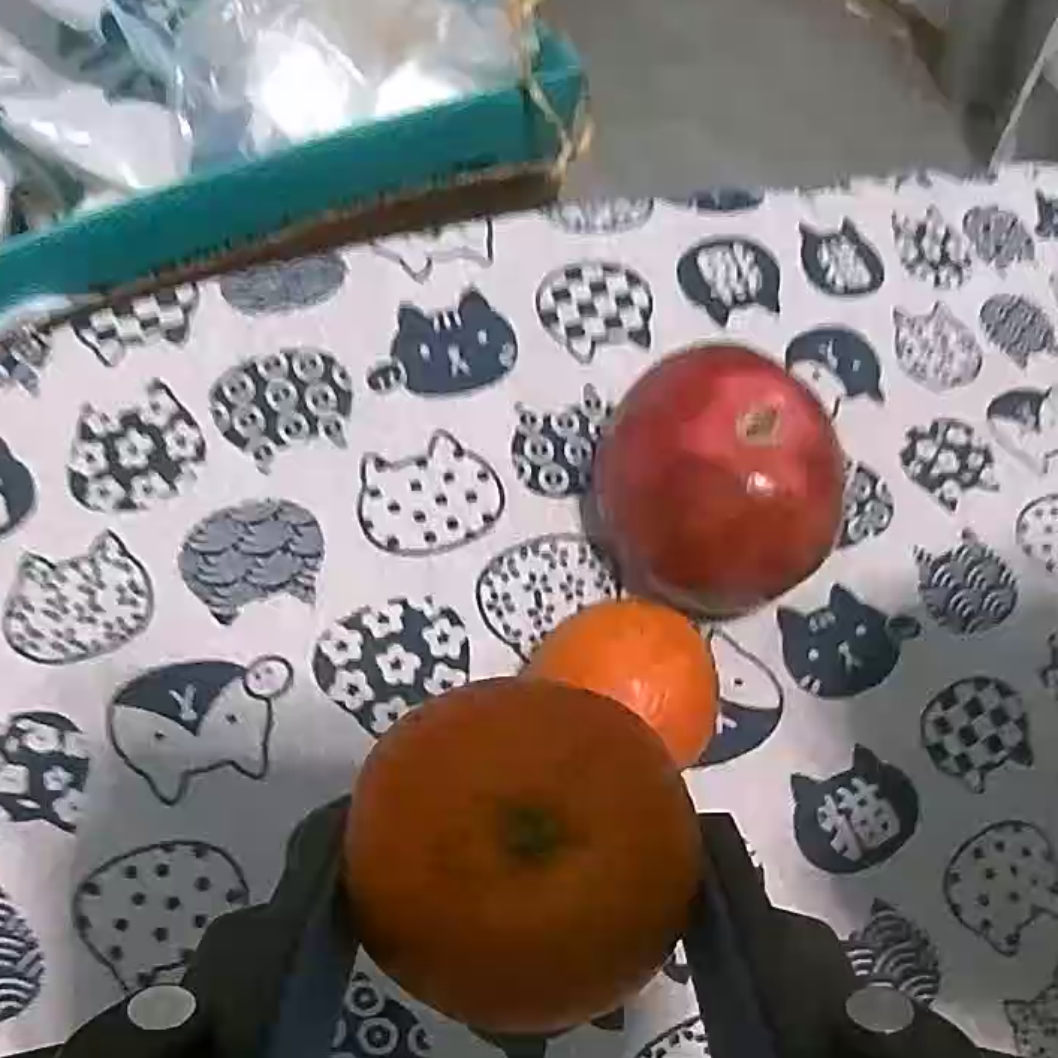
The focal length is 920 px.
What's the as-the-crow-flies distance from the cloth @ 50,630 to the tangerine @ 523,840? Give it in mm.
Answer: Best guess: 180 millimeters.
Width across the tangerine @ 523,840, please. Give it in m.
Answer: Somewhere near 0.040 meters.
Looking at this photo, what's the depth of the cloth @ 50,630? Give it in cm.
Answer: Approximately 22.2 centimeters.
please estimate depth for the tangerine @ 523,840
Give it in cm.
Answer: Looks like 9.3 centimeters.
